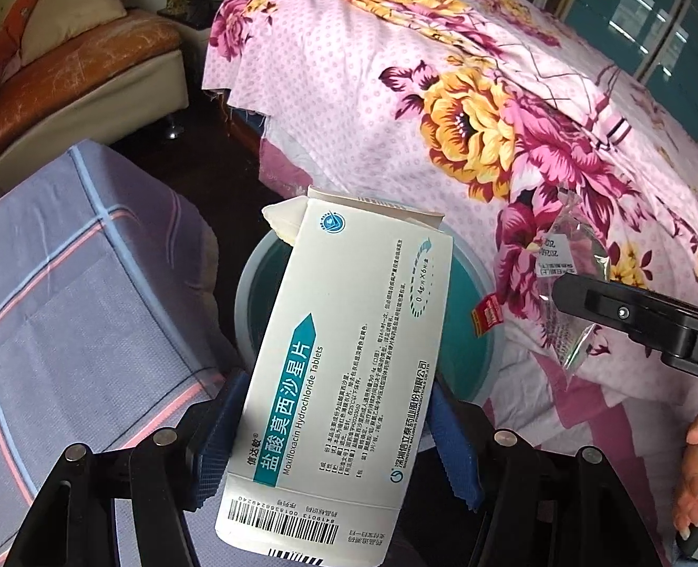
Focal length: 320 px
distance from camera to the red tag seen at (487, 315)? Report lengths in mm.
284
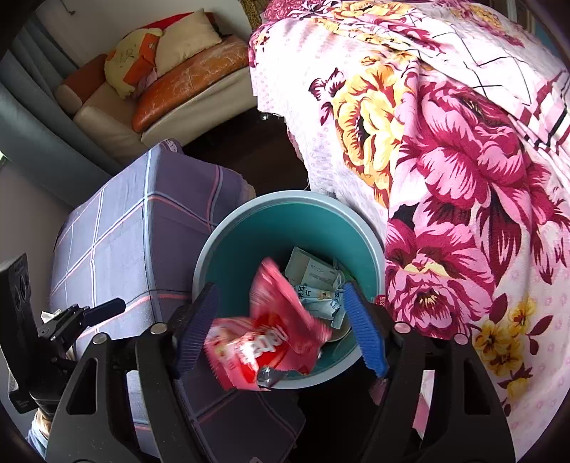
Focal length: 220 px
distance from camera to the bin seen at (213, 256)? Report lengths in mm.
286
